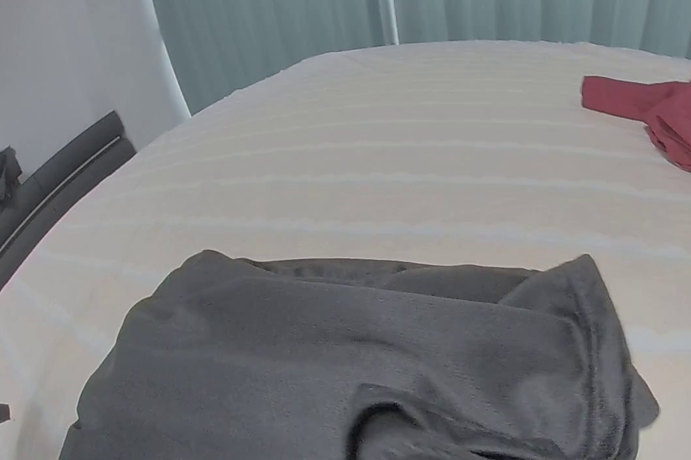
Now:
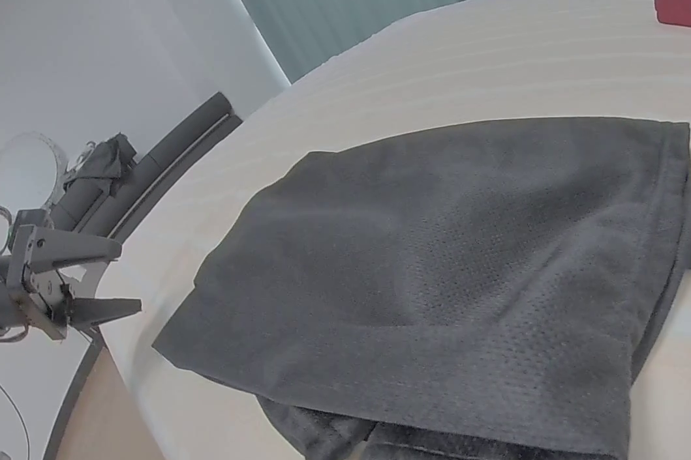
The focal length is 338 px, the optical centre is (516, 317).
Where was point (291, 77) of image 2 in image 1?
[191, 106]
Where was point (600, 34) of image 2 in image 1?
[526, 117]
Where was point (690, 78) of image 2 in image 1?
[620, 185]
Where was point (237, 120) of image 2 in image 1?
[129, 147]
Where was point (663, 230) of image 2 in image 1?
[628, 403]
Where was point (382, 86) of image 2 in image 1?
[292, 146]
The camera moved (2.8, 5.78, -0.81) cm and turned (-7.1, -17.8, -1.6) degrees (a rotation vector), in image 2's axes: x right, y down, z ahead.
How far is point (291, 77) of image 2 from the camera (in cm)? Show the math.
In image 1: (191, 106)
Lens distortion: too large to triangulate
Depth ~ 178.3 cm
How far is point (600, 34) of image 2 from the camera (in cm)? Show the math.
In image 1: (526, 117)
Lens distortion: too large to triangulate
Depth ~ 34.4 cm
